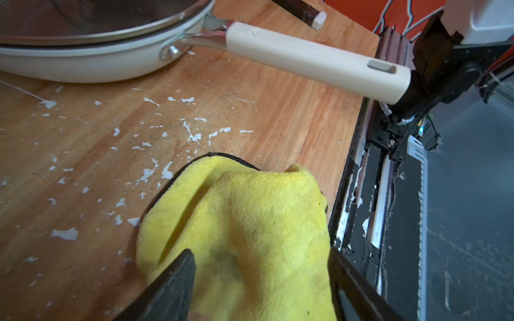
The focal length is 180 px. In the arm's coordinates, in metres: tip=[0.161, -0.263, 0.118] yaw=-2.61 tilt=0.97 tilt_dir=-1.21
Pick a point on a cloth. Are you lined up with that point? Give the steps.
Cloth: pixel (247, 216)
Going straight down, the gripper lands at: (243, 256)
Offset right in the picture ~ 0.001 m
Offset up in the picture ~ 0.027 m
Picture right, in the arm's axes = (cos(yaw), sin(yaw)) = (cos(-2.61), sin(-2.61)) = (-0.862, -0.507)
Picture up, in the arm's axes = (-sin(yaw), cos(yaw)) = (0.507, -0.862)
Move = offset right * picture right + offset up * picture up = 0.001 * (-0.862, -0.507) + 0.027 * (0.507, -0.862) = (0.013, -0.024) m
New position = tip + move = (0.161, -0.263) + (0.013, -0.024) = (0.174, -0.287) m
Distance to move = sqrt(0.013**2 + (-0.024)**2) = 0.027 m
Lined up (within 0.02 m)? 0.027 >= 0.02, so no
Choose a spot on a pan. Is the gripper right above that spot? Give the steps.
Pan: pixel (75, 40)
Going straight down, the gripper lands at: (243, 256)
Offset right in the picture ~ -0.153 m
Offset up in the picture ~ 0.149 m
Picture right, in the arm's axes = (cos(yaw), sin(yaw)) = (cos(-2.61), sin(-2.61)) = (-0.862, -0.507)
Picture up, in the arm's axes = (-sin(yaw), cos(yaw)) = (0.507, -0.862)
Move = offset right * picture right + offset up * picture up = -0.153 * (-0.862, -0.507) + 0.149 * (0.507, -0.862) = (0.207, -0.051) m
New position = tip + move = (0.161, -0.263) + (0.207, -0.051) = (0.368, -0.314) m
Distance to move = sqrt(0.207**2 + (-0.051)**2) = 0.213 m
Lined up (within 0.02 m)? 0.213 >= 0.02, so no
